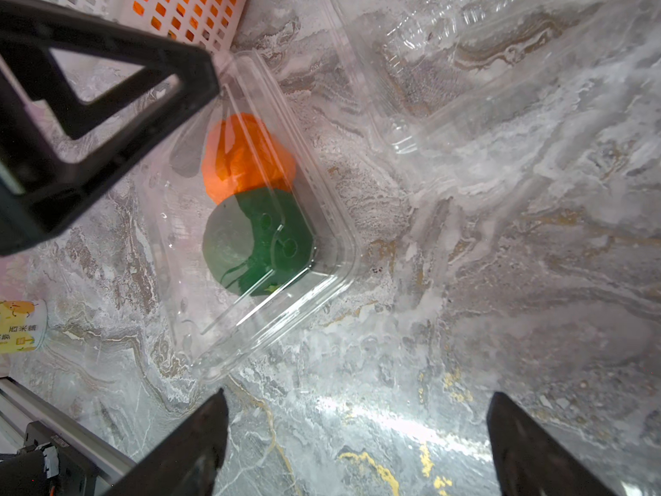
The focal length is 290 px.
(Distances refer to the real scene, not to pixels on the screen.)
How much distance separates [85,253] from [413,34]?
0.50m

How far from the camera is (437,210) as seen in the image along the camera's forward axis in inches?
6.88

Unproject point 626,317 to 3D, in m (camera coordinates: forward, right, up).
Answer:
(0.121, 0.135, -0.030)

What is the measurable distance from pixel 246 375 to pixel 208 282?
3.65 inches

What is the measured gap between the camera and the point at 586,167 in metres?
0.14

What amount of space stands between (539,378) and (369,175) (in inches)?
5.89

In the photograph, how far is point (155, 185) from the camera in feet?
1.19

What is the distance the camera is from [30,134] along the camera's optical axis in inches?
3.70

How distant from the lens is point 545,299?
139 mm

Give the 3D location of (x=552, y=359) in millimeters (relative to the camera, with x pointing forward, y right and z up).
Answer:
(135, 110, -52)

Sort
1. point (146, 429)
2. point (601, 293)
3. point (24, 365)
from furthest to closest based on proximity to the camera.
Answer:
point (24, 365)
point (146, 429)
point (601, 293)

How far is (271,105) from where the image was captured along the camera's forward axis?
0.878 feet

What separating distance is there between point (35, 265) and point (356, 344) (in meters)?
0.64

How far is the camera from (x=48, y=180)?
9.8cm

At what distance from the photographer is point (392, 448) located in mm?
173

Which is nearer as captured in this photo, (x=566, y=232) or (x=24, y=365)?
(x=566, y=232)

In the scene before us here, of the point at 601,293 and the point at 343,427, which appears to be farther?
the point at 343,427

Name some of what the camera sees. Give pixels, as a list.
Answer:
- clear container (218, 341)
